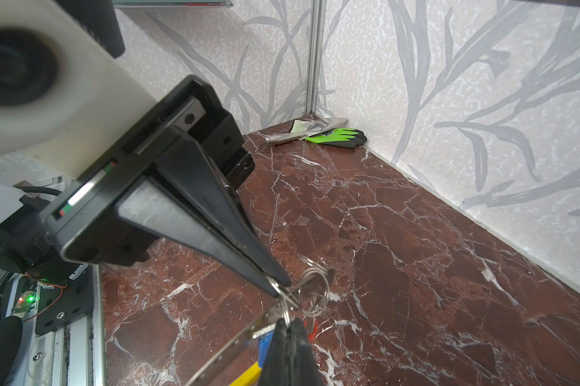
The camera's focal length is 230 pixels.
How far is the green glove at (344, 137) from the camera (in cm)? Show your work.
True size: about 15.9 cm
Edges: (315, 135), (367, 139)
Size in pixels = sqrt((367 - 315)^2 + (139 - 135)^2) = 52 px
Distance from the camera = focal length * true size / size in pixels = 230 * 15.9 / 52 = 70.3 cm
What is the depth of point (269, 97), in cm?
78.4
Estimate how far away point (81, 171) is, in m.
0.103
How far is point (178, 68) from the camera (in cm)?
60.1
